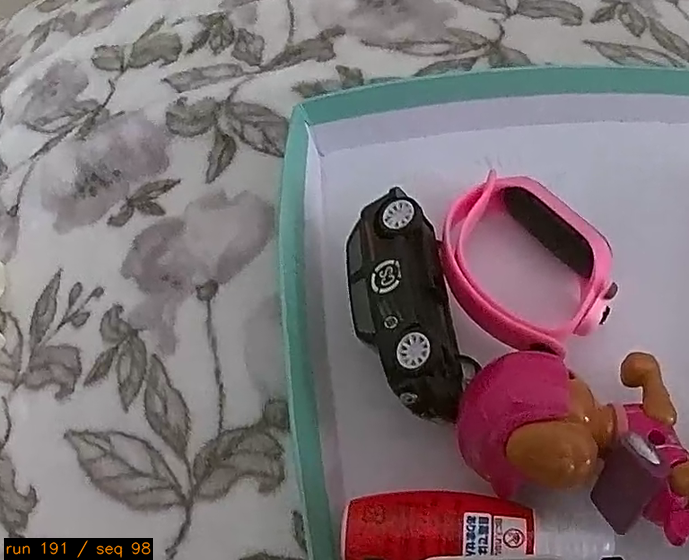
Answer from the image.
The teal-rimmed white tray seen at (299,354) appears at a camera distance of 0.162 m.
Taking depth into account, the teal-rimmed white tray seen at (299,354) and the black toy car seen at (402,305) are 0.034 m apart.
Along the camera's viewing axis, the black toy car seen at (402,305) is 0.153 m out.
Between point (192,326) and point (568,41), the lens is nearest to point (192,326).
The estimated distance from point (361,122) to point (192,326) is 0.100 m.
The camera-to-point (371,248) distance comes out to 0.168 m.
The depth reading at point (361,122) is 0.215 m.
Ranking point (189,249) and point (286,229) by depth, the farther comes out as point (189,249).
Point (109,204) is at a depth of 0.250 m.
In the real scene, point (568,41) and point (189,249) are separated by 0.199 m, point to point.
